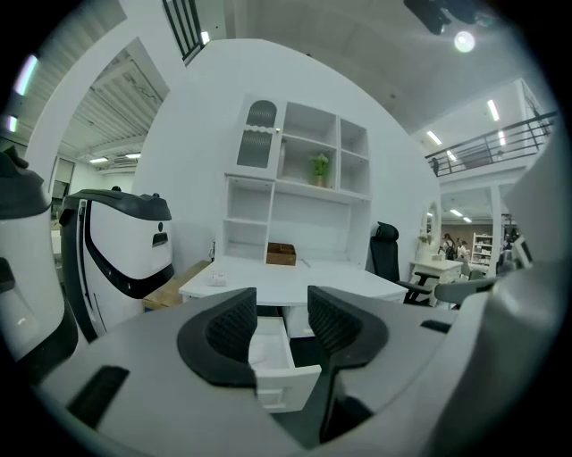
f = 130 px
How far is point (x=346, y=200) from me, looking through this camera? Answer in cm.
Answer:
About 95.4 cm from the camera.
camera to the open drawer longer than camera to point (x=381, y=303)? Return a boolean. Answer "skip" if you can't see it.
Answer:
true
